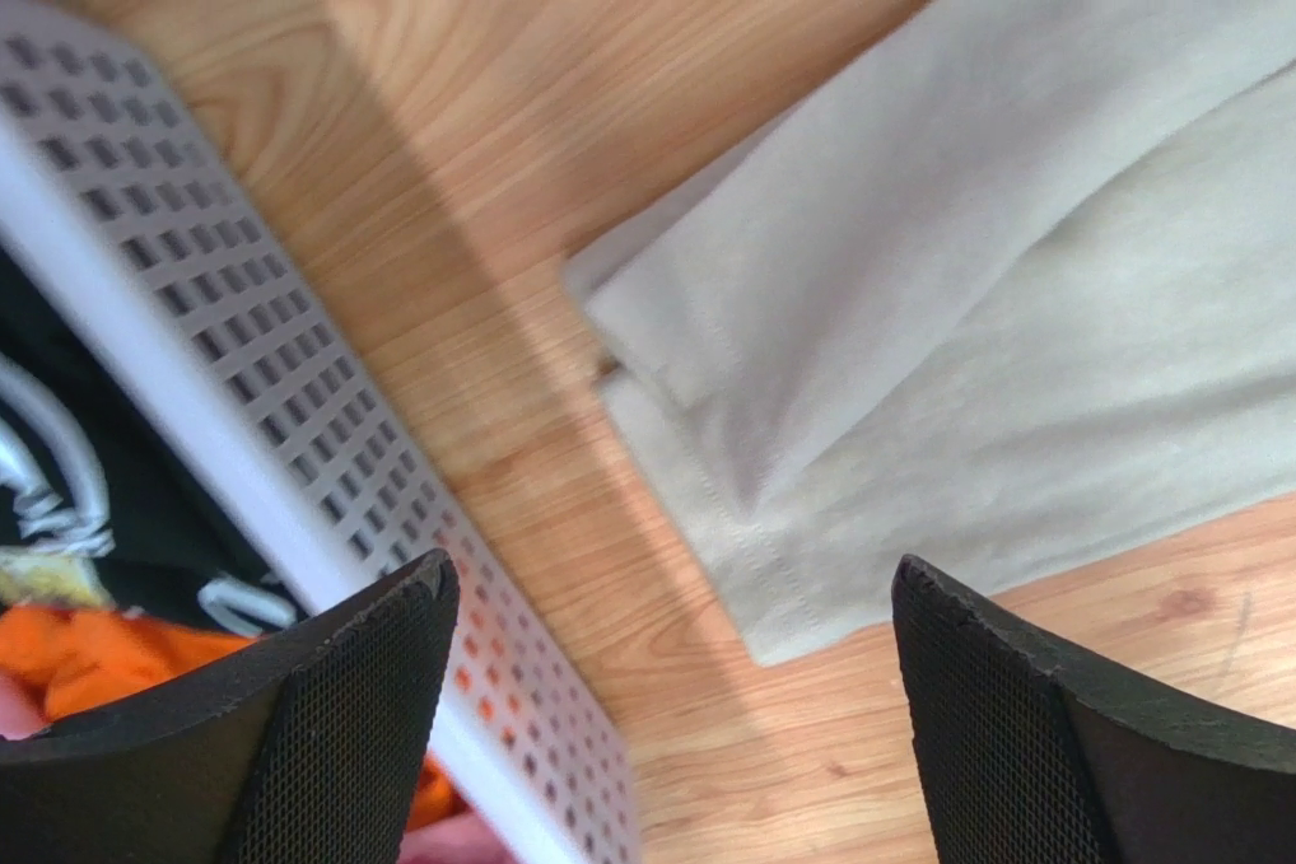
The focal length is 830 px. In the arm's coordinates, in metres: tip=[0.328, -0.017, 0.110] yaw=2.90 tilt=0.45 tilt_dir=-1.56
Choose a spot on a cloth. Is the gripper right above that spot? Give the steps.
Cloth: pixel (1052, 307)
Where the gripper would land: (717, 381)
Offset right in the picture ~ 0.089 m
Offset up in the picture ~ 0.026 m
Picture right, in the arm's axes = (cos(yaw), sin(yaw)) = (cos(2.90), sin(2.90)) = (-0.971, 0.239)
Picture up, in the arm's axes = (-sin(yaw), cos(yaw)) = (-0.239, -0.971)
Move = offset right * picture right + offset up * picture up = 0.089 * (-0.971, 0.239) + 0.026 * (-0.239, -0.971) = (-0.093, -0.004) m
Target = tip + move = (0.328, -0.017) + (-0.093, -0.004) = (0.235, -0.021) m
Distance to move = sqrt((-0.093)**2 + (-0.004)**2) = 0.093 m
Lined up (within 0.02 m)? 0.093 >= 0.02, so no
